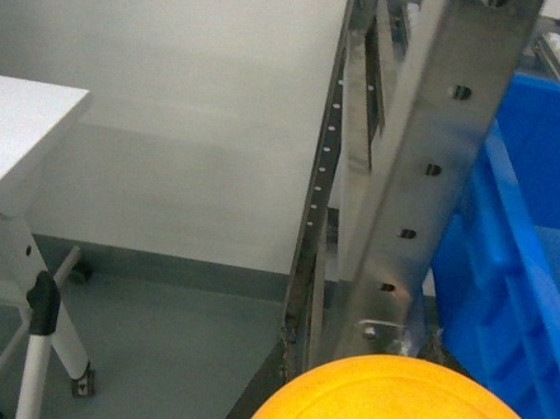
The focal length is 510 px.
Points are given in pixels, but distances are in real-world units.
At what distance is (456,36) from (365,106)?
1.568ft

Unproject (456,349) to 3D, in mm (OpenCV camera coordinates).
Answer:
(129, 103, 361)

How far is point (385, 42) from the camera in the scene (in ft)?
2.652

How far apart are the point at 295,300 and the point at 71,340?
48.4 centimetres

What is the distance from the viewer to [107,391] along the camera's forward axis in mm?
1161

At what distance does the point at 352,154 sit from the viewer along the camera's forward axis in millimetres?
632

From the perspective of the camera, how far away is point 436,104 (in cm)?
28.3

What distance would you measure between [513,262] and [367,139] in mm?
407

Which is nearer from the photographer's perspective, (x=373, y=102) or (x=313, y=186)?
(x=373, y=102)

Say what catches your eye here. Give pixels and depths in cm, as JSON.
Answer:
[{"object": "metal rack", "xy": [427, 140], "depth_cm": 29.6}]

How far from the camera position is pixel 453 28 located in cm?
25.9

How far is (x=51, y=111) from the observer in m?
0.737

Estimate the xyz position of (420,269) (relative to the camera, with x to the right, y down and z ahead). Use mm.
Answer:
(99, 43, 353)

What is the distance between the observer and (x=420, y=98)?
0.925 feet

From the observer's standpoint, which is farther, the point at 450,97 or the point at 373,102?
the point at 373,102

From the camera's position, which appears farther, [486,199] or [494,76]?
[486,199]

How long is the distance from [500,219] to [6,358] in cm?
111.3

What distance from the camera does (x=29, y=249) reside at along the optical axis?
0.807 metres
